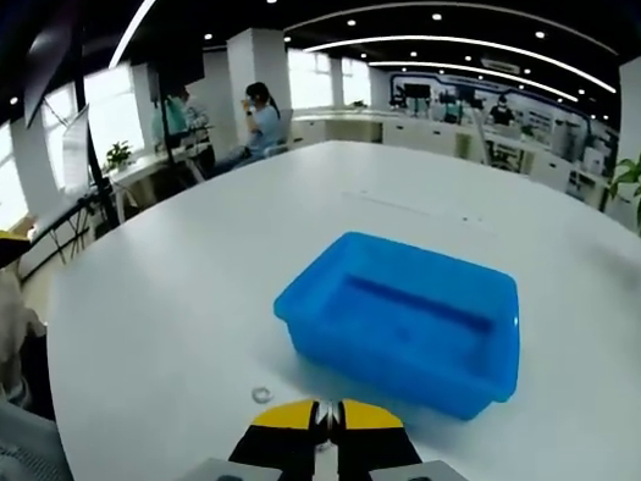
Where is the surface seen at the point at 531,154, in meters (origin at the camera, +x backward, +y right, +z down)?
(-1.946, 2.212, -1.022)

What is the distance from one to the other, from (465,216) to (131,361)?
51.5 centimetres

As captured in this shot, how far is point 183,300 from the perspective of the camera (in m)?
0.259

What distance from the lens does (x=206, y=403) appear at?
0.505ft

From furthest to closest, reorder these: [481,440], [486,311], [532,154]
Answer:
1. [532,154]
2. [486,311]
3. [481,440]

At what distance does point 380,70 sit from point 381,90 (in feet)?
1.935

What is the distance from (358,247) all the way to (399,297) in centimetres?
6.4

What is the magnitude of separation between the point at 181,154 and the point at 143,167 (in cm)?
34.4

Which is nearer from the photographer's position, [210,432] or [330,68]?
[210,432]

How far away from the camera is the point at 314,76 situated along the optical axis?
16.184 feet

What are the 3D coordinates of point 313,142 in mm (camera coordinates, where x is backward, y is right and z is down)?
(-3213, -100, -1298)

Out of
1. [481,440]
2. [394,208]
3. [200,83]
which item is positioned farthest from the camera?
[200,83]

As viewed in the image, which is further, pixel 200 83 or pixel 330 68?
pixel 330 68

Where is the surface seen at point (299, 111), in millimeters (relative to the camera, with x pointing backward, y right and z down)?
(-5009, -447, -2772)

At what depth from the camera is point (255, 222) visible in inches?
16.28

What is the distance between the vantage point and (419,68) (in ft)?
15.308

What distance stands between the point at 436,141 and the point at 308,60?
4.117m

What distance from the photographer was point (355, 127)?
11.145 ft

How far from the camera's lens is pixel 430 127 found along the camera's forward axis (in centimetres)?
222.3

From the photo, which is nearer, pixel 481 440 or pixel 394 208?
pixel 481 440

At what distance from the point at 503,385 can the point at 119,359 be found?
0.329m

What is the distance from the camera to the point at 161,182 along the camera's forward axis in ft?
7.150

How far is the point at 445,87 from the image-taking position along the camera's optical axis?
4506 mm
